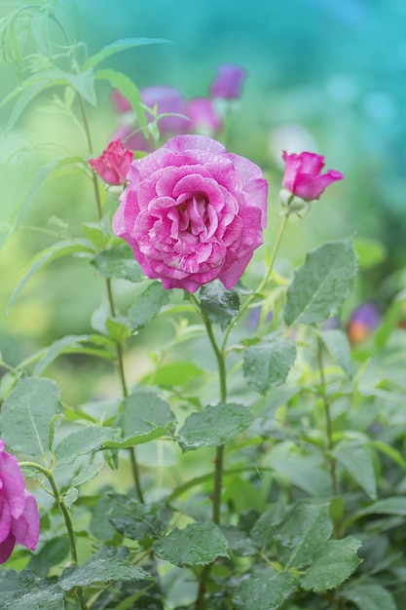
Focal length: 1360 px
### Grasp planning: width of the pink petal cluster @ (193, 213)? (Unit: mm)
My estimate is 85 millimeters.

